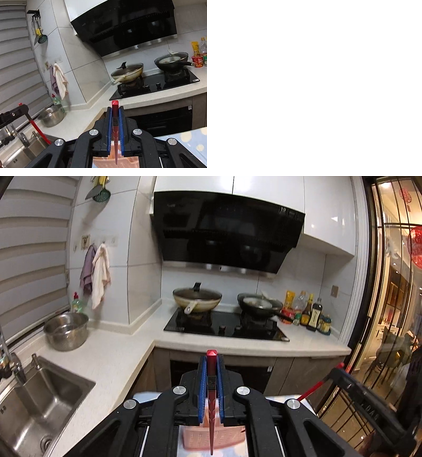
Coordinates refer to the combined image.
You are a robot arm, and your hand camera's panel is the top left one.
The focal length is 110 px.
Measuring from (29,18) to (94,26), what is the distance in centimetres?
81.4

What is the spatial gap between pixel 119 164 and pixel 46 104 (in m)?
1.04

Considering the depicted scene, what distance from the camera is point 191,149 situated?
0.28 meters

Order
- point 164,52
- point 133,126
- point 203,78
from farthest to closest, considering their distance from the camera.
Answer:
1. point 164,52
2. point 203,78
3. point 133,126

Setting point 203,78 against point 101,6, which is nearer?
point 203,78

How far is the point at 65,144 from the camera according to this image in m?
0.07

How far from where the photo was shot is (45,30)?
867 mm

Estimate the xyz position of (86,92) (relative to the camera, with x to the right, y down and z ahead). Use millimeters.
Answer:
(-151, 71, 987)

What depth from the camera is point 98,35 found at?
99.8 centimetres

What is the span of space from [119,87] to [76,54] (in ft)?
1.63

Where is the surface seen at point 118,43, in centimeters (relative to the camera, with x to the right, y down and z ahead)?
(15.3, -42.3, 111.5)

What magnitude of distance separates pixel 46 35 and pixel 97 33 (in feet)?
1.59

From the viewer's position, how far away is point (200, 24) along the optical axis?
0.72 metres

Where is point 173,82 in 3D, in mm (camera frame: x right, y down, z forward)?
(541, -11, 756)

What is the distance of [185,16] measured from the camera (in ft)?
2.58

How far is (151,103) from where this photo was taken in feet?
2.28

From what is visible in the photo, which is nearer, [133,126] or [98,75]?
[133,126]

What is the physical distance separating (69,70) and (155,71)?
2.901 feet

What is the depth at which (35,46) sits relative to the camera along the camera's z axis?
1004 millimetres

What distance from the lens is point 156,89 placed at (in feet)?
2.55

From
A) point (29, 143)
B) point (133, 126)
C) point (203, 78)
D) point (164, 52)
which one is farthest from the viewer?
point (164, 52)

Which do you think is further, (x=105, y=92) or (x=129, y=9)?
(x=105, y=92)

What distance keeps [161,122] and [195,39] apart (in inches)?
37.38
